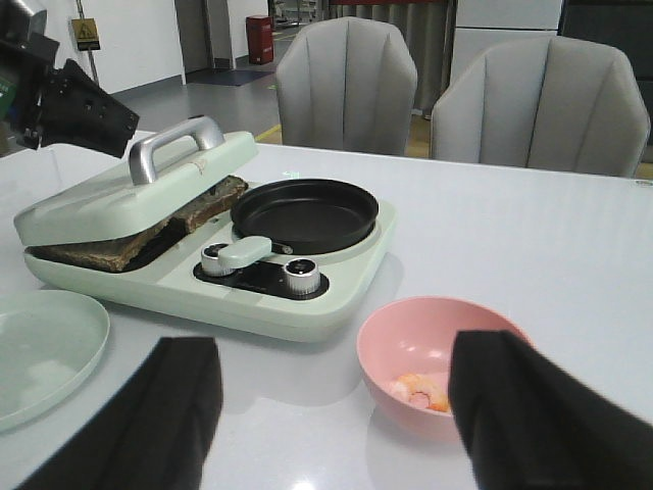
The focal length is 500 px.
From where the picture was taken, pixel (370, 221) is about 518 mm away.
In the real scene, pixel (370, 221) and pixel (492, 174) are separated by 423 mm, point to point.
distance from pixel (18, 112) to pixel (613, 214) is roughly 727 mm
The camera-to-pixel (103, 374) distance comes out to 438 mm.
